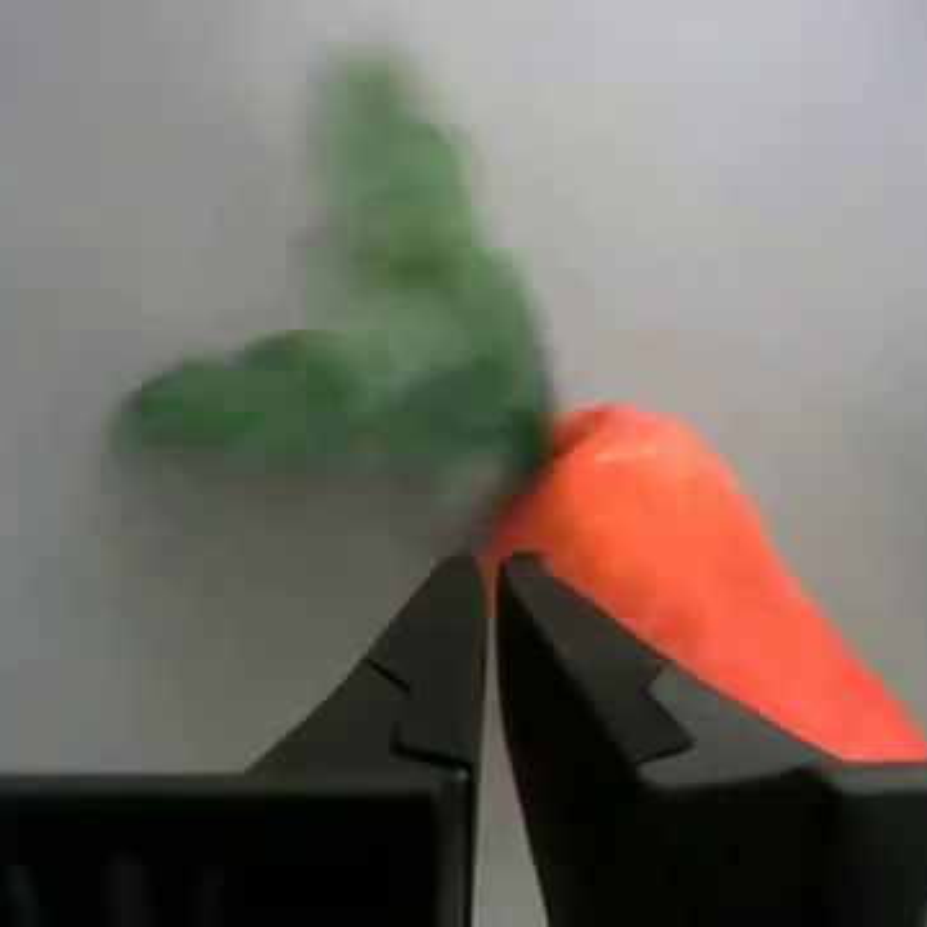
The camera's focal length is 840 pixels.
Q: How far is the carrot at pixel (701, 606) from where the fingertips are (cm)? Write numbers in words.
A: Five centimetres.
